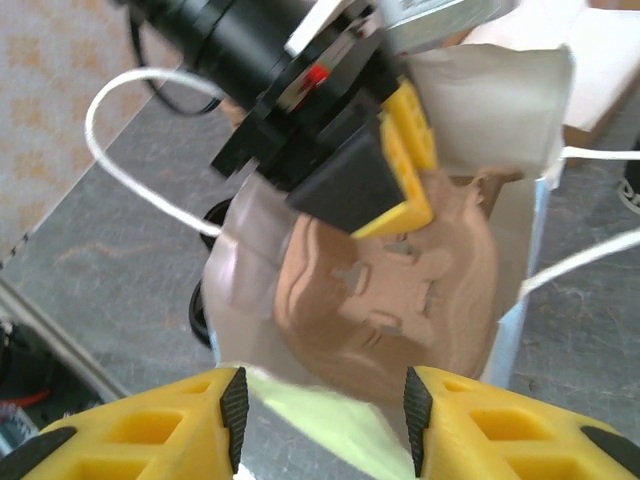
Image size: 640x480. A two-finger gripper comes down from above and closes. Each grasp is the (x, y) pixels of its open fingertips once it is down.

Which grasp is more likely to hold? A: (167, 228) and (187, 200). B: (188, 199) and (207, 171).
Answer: A

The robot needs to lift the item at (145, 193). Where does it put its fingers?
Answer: [[160, 217], [175, 200]]

